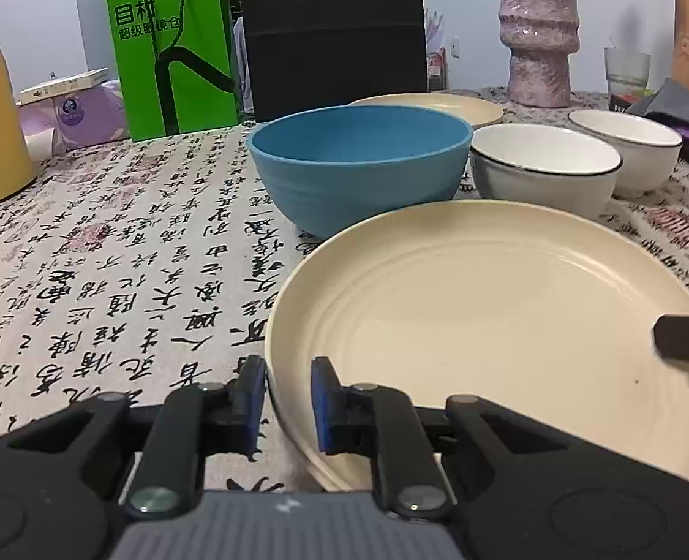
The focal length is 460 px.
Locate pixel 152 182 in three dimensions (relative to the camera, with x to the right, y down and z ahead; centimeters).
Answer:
(-21.4, -10.8, 47.3)

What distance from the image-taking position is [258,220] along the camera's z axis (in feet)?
1.201

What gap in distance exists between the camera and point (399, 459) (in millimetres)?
74

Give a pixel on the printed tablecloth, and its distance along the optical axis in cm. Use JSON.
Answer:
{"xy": [48, 288], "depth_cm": 29.8}

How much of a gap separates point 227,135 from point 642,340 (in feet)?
1.866

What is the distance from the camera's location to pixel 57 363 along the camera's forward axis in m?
0.229

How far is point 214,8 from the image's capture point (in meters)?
0.553

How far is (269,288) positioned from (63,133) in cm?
59.8

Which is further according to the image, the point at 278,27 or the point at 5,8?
the point at 5,8

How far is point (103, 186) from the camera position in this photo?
1.581ft

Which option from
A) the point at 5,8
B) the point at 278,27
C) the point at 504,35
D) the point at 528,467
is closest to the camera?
the point at 528,467

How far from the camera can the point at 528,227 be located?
0.256 metres

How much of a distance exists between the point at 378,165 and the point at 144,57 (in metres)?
0.531

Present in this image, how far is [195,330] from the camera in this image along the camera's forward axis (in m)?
0.252

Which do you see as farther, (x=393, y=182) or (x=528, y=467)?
(x=393, y=182)

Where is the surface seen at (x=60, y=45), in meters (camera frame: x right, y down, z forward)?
(-1.813, -1.524, 2.266)

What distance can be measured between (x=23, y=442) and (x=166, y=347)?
18.0 cm

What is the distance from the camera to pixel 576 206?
26.8 cm
